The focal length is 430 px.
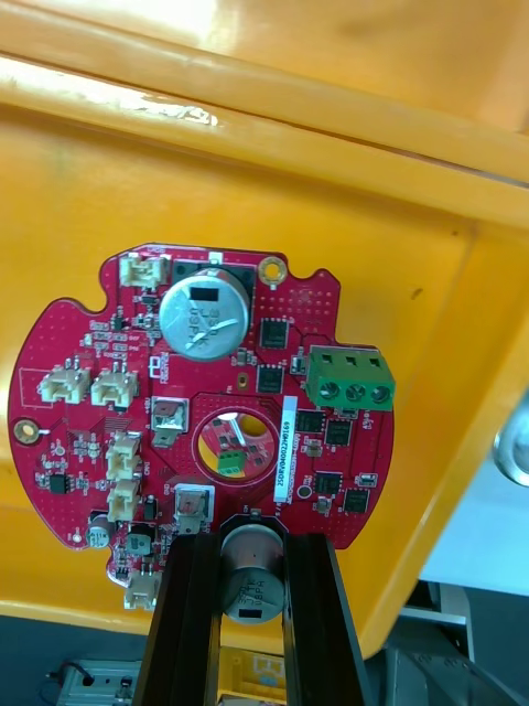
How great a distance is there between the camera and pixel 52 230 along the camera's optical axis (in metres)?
0.235

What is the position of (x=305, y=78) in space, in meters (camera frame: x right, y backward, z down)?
(0.018, -0.151, -0.093)

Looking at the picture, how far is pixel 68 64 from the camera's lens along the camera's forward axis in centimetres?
14.8

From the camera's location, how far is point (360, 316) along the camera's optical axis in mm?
255

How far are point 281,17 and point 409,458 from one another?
0.794ft

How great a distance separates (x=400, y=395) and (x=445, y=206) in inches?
5.59

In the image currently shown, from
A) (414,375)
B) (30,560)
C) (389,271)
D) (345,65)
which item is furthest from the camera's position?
(30,560)

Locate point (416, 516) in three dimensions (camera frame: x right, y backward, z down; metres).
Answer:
(0.091, -0.243, 0.098)

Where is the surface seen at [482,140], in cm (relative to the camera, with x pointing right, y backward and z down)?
(8.4, -15.7, -7.4)

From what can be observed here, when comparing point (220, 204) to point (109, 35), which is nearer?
point (109, 35)

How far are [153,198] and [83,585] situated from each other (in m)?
0.255

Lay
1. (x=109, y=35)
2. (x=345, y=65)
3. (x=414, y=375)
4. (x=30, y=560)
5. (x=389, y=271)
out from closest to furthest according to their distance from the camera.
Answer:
(x=109, y=35) → (x=345, y=65) → (x=389, y=271) → (x=414, y=375) → (x=30, y=560)

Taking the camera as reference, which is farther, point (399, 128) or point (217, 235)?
point (217, 235)

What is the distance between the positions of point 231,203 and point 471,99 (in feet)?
0.418

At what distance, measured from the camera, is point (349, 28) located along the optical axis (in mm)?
197

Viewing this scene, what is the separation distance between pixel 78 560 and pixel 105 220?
23.3cm

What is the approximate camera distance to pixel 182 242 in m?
0.237

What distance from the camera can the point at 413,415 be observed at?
0.264 m

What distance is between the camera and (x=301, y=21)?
0.642 ft

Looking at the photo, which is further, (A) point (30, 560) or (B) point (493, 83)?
(A) point (30, 560)

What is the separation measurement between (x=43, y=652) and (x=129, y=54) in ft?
6.863

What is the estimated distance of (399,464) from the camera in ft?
0.885

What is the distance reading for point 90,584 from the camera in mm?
290
